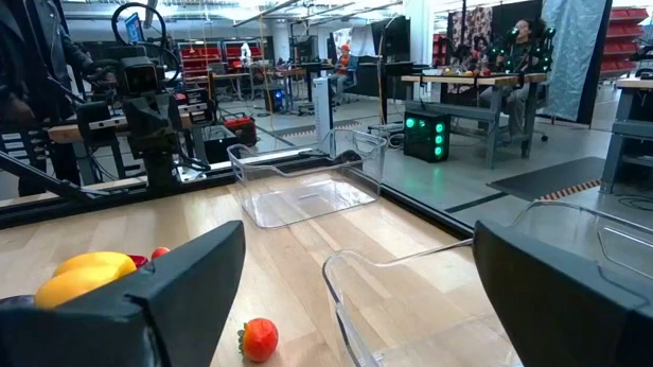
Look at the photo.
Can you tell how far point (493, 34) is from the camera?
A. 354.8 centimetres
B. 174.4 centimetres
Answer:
A
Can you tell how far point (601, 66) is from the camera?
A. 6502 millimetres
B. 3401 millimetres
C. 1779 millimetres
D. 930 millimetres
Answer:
B
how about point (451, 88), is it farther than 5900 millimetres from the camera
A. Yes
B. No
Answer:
B
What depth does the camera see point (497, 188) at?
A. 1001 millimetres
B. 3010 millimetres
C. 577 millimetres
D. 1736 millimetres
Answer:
B
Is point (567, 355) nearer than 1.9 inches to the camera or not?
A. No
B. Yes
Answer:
A
